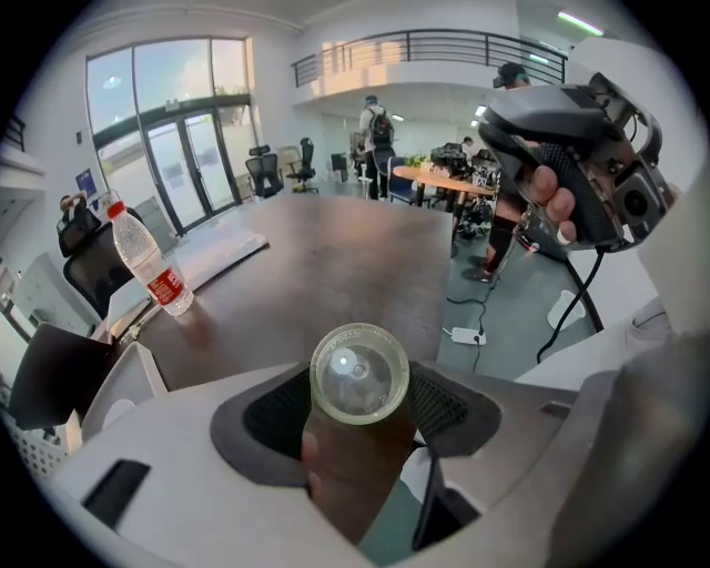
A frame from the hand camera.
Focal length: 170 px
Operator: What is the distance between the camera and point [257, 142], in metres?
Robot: 2.985 m.
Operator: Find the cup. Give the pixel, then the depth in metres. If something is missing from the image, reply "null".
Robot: [357, 372], 0.090 m
